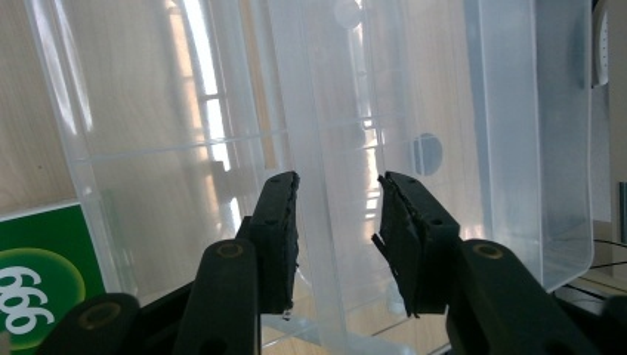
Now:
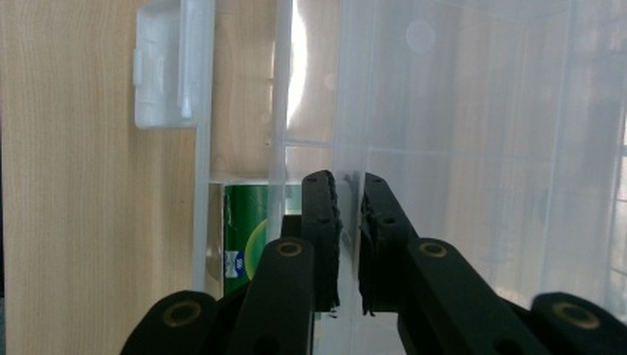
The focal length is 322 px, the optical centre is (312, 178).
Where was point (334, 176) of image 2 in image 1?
moved
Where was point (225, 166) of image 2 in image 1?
[0, 200]
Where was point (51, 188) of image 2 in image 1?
out of view
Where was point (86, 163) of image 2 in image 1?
out of view
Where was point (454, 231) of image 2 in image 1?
hidden
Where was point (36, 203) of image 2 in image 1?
out of view
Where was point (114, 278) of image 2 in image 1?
out of view
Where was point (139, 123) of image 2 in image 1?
out of view
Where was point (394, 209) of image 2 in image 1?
on the gripper
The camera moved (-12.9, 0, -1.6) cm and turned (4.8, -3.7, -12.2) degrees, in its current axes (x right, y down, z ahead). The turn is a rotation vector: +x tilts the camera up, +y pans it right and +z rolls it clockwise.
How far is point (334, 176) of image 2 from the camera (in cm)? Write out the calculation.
Same point in image 1: it moved, so can't triangulate
Estimated depth ≈ 12.2 cm
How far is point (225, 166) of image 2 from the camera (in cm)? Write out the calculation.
Same point in image 1: (0, 200)
Lens distortion: small
With the camera's turn undone = (0, 200) rotated by (-4.8, 3.7, 12.2) degrees = (37, 164)
Parallax in x = 37 − 225 = -188 px
Pixels from centre = 37 − 312 = -275 px
Depth = (focal length × move right − pixels from centre × move ahead) ÷ parallax = (322 × (-12.9) − (-275) × (-1.6)) ÷ (-188) = (-4153.8 − 440) ÷ (-188) = -4593.8 ÷ (-188) = 24.4 cm
